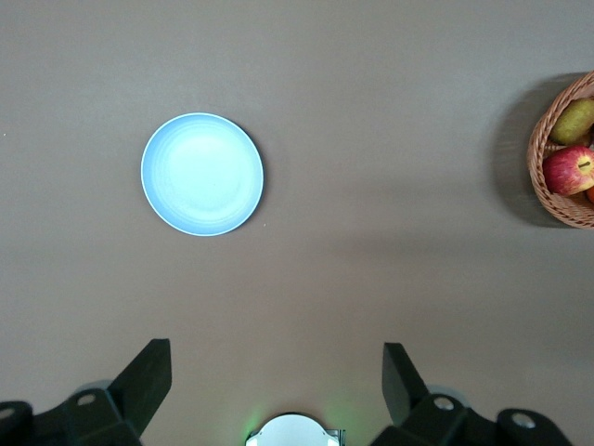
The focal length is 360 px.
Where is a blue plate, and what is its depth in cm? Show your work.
Location: (201, 173)
Opposite edges: (140, 174), (264, 174)
Span in the image = 264 - 140 = 124 px
True span ≈ 20.0 cm
Distance from the camera = focal length * true span / span in the image = 360 * 20.0 / 124 = 58.1 cm
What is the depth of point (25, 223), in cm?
62.6
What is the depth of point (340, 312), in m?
0.664
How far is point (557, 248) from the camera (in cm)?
63.5
